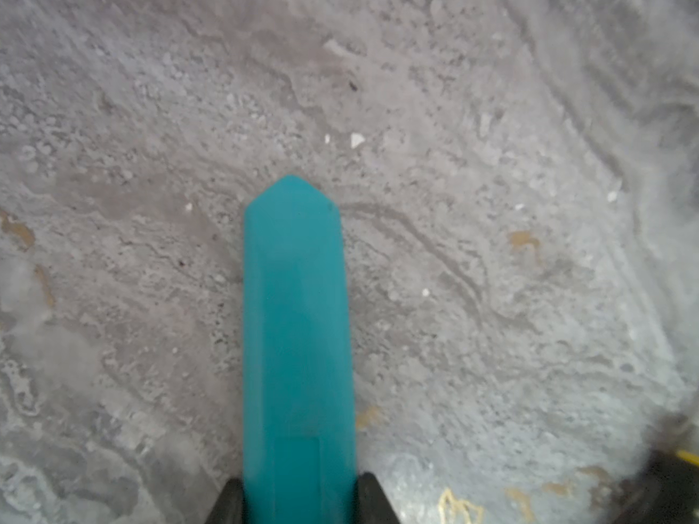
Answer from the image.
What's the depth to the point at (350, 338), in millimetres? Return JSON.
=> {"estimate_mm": 97}
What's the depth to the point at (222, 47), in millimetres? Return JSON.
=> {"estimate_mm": 91}
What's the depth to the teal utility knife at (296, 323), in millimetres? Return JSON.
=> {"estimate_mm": 83}
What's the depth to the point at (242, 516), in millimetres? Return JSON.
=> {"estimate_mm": 78}
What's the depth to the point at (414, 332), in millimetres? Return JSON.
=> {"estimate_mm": 100}
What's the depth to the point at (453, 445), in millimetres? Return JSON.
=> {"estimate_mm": 102}
